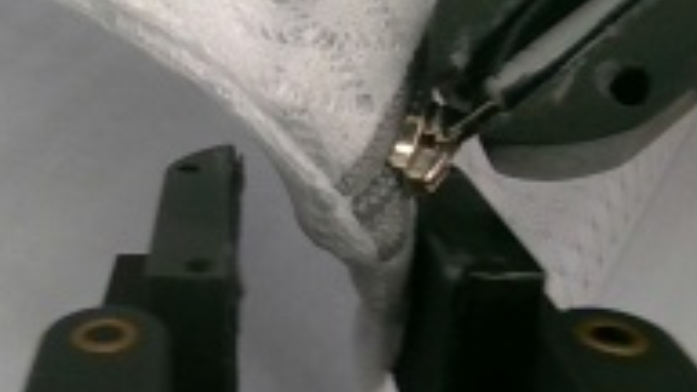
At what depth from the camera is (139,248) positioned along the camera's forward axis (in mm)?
119

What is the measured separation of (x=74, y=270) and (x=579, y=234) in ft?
0.33

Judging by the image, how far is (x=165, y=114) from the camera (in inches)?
5.03

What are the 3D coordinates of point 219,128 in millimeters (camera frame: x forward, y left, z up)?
(129, 22, 11)

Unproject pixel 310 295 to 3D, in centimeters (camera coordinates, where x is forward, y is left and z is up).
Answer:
(13.0, 0.7, -1.6)

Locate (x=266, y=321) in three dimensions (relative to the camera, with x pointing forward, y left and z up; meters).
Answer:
(0.126, 0.013, -0.020)

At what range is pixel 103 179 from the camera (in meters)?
0.12

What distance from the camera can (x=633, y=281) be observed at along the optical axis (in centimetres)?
16.9

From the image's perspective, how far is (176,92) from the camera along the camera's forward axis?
0.13 meters

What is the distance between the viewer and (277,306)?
0.13 meters

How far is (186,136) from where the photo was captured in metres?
0.13

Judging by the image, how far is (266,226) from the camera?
0.13 m

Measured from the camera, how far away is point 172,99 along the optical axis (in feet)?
0.42
